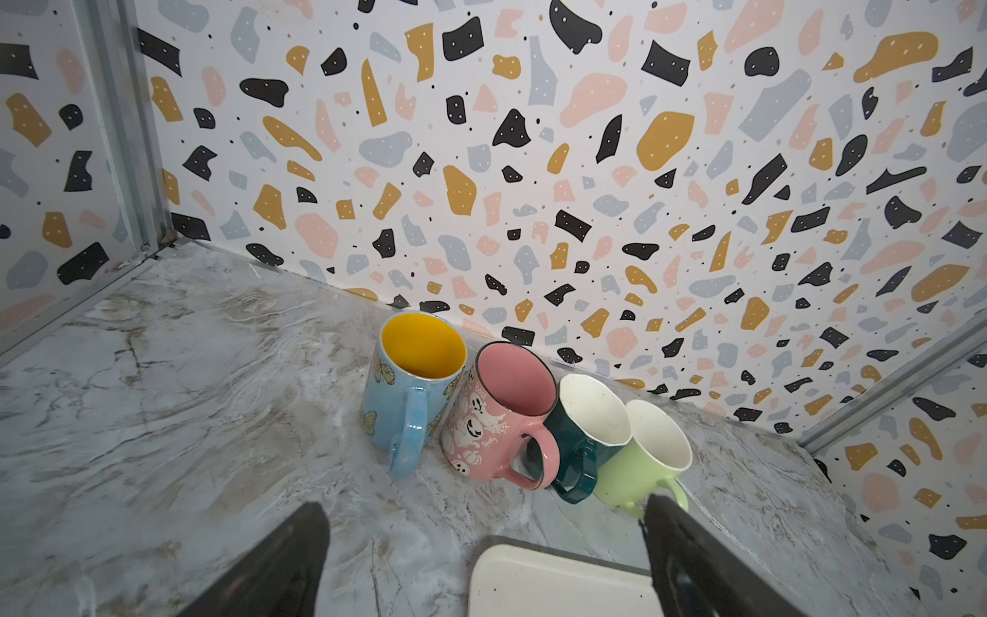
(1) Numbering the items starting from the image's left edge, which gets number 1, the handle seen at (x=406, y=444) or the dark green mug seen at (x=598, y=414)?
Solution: the handle
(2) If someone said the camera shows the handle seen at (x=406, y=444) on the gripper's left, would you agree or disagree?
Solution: agree
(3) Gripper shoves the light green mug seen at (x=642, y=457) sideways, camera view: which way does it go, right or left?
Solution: right
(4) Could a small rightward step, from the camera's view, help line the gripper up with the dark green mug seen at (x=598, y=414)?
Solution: yes
